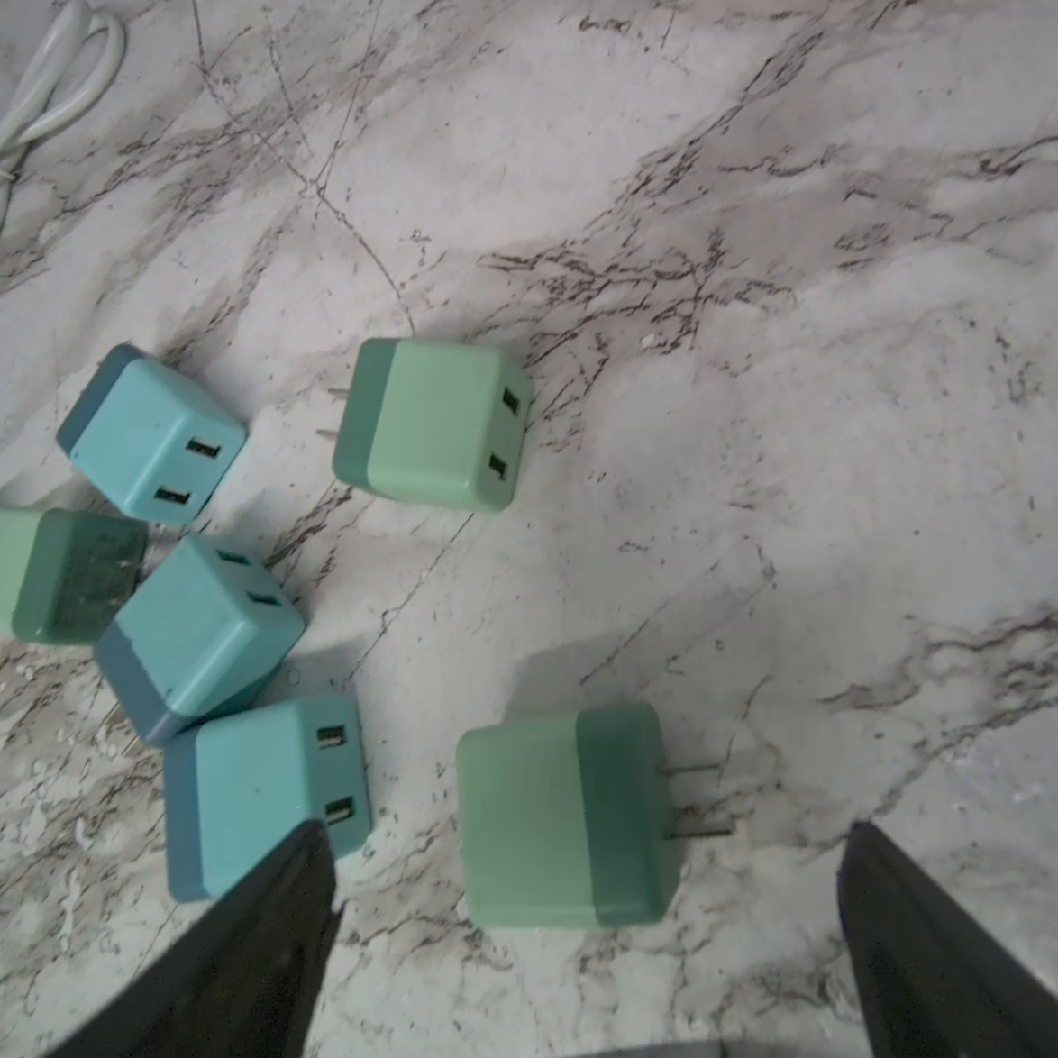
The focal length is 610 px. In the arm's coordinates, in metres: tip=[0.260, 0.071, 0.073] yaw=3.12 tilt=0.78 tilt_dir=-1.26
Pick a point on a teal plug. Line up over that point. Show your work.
Teal plug: at (265, 792)
Spot straight below the gripper: (638, 811)
Offset right in the image ≈ -0.097 m
Offset up in the image ≈ 0.000 m
Image right, in the arm's axes = (cos(yaw), sin(yaw)) = (cos(3.12), sin(3.12)) = (-1.000, 0.022)
Image up, in the arm's axes = (-sin(yaw), cos(yaw)) = (-0.022, -1.000)
Move = offset right × image right + offset up × image up = -0.097 × (-1.000, 0.022) + 0.000 × (-0.022, -1.000) = (0.097, -0.002) m
New position = tip + move = (0.260, 0.071) + (0.097, -0.002) = (0.357, 0.069) m
Length of the move = √(0.097² + (-0.002)²) = 0.097 m
Lined up before moving (within 0.02 m)? 0.097 ≥ 0.02, so no
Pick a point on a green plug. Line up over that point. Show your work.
Green plug: at (566, 815)
Spot straight below the gripper: (638, 811)
Offset right in the image ≈ -0.016 m
Offset up in the image ≈ -0.001 m
Image right, in the arm's axes = (cos(yaw), sin(yaw)) = (cos(3.12), sin(3.12)) = (-1.000, 0.022)
Image up, in the arm's axes = (-sin(yaw), cos(yaw)) = (-0.022, -1.000)
Move = offset right × image right + offset up × image up = -0.016 × (-1.000, 0.022) + (-0.001) × (-0.022, -1.000) = (0.016, 0.001) m
New position = tip + move = (0.260, 0.071) + (0.016, 0.001) = (0.276, 0.072) m
Length of the move = √(0.016² + 0.001²) = 0.016 m
Lined up before moving (within 0.02 m)? 0.016 < 0.02, so yes
